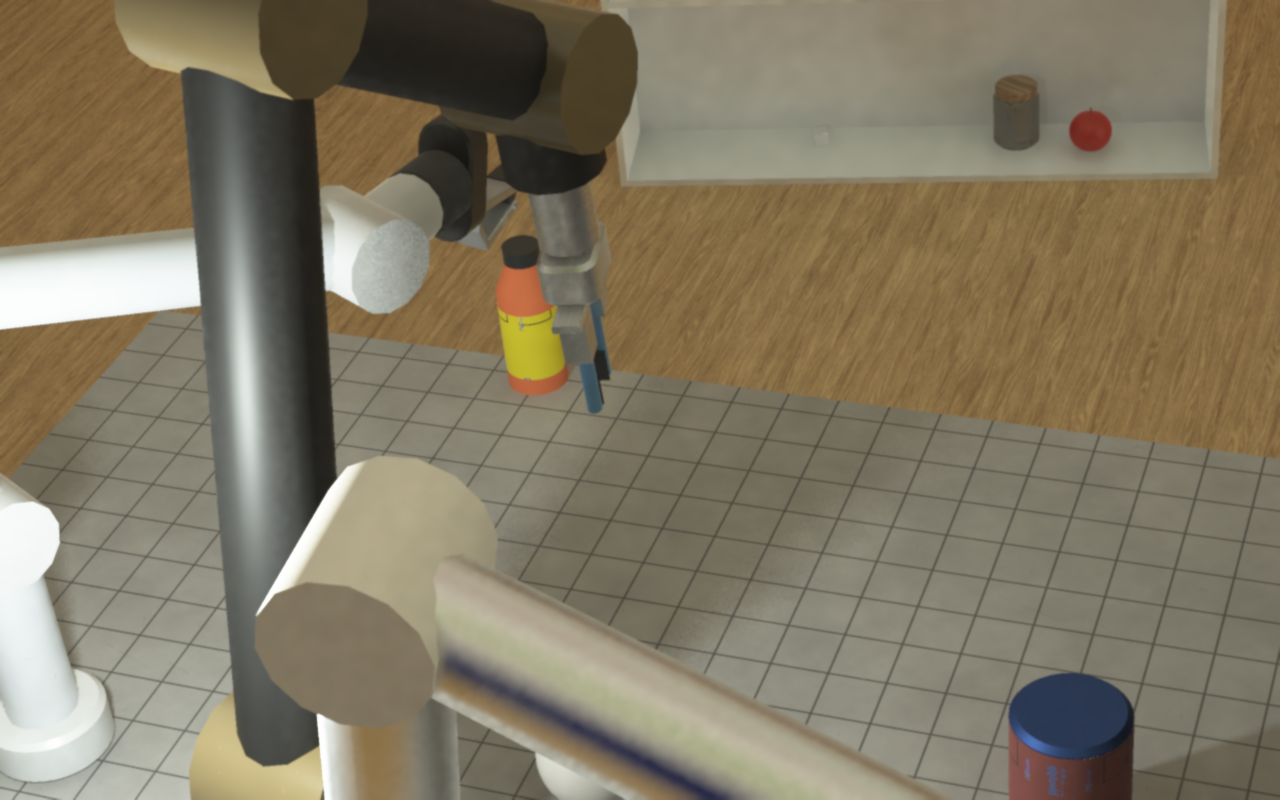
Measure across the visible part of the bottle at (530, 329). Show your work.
Real size ~ 13.4 cm
Edge pixels: (515, 236), (541, 394)
Apparent size = sqrt((541 - 515)**2 + (394 - 236)**2) = 160 px
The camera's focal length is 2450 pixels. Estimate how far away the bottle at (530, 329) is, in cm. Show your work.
Depth = focal length * real size / apparent size = 2450 * 13.4 / 160 = 205.2 cm
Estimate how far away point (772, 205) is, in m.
3.587
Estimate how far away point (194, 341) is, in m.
2.079
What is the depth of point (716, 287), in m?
3.420
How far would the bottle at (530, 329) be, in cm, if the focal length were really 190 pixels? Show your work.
Depth = focal length * real size / apparent size = 190 * 13.4 / 160 = 15.9 cm
